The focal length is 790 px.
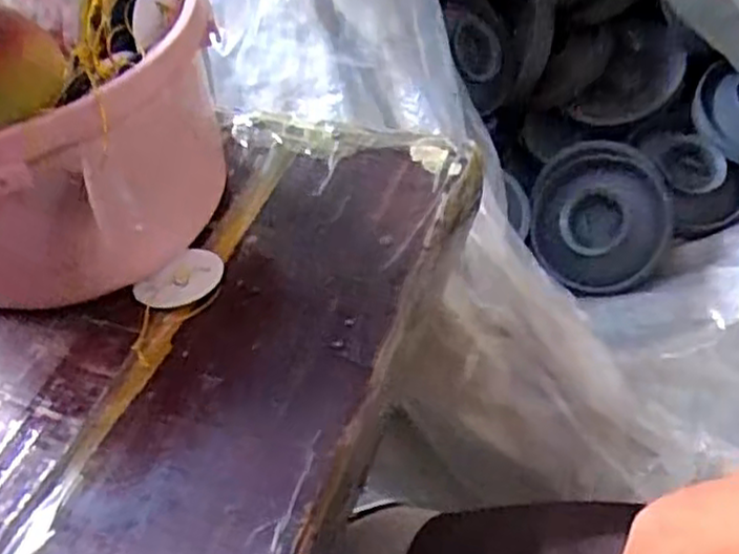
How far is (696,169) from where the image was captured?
83.4cm

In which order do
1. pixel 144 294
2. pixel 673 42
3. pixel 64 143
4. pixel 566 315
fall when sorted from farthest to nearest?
pixel 673 42, pixel 566 315, pixel 144 294, pixel 64 143

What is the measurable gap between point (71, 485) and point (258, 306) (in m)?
0.136

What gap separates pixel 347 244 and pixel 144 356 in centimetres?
13.6

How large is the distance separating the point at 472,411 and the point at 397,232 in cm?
18.1

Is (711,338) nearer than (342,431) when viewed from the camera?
No

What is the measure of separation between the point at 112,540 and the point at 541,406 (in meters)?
0.332

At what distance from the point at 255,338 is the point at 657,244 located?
0.519 m

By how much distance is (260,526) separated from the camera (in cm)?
36.5

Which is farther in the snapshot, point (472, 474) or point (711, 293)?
point (711, 293)

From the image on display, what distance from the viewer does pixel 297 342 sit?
0.439 meters

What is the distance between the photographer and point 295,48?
2.165 ft

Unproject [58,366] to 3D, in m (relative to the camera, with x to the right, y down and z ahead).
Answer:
(-0.173, 0.050, 0.443)

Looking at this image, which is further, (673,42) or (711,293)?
(673,42)

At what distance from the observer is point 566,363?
588 mm

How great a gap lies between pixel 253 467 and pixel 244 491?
13 mm

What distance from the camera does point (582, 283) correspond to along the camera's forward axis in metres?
0.792

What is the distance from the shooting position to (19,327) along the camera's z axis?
466 millimetres

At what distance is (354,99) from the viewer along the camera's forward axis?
2.136 ft

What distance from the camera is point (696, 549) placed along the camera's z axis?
244 millimetres

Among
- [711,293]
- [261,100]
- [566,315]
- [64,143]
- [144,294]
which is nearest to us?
[64,143]

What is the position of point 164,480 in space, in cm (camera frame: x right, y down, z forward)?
(-10.0, 9.9, 38.8)

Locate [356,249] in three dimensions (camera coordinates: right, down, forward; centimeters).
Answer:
(-0.8, -1.7, 48.4)
